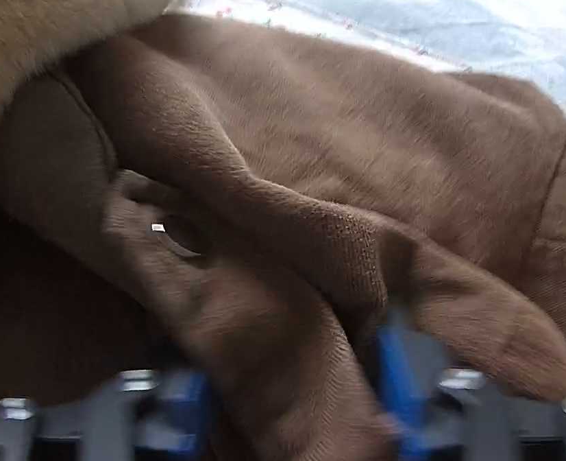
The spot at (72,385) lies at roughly 11.7 cm from the camera.
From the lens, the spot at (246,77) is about 16.0 cm away.
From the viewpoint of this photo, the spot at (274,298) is 10.2 cm away.
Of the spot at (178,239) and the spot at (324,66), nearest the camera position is the spot at (178,239).
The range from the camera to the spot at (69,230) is 11.0 cm.
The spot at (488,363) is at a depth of 9.9 cm.
